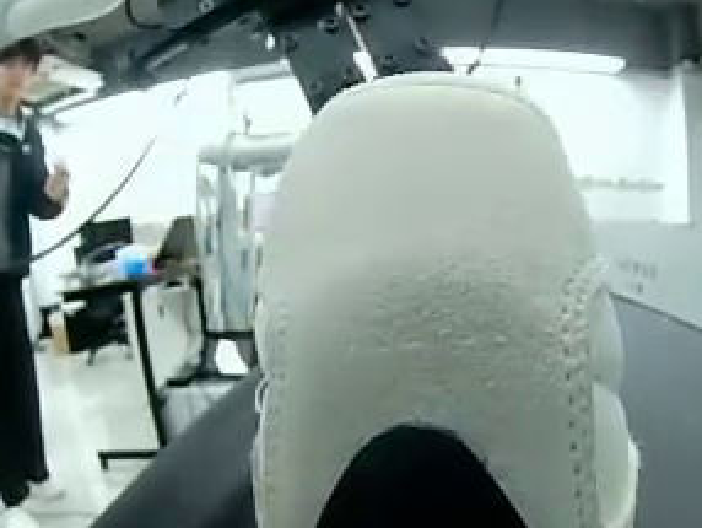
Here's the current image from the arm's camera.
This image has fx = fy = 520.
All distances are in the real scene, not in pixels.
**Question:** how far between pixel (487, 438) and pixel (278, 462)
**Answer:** My estimate is 3.5cm.

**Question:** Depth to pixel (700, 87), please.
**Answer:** Depth: 410.2cm.

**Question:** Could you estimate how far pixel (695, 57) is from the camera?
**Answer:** Around 412.2cm.

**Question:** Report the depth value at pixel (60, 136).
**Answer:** About 496.1cm from the camera.

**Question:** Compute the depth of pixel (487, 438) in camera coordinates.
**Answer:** It's about 6.9cm away.

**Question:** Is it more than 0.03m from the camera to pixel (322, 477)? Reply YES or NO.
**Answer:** YES

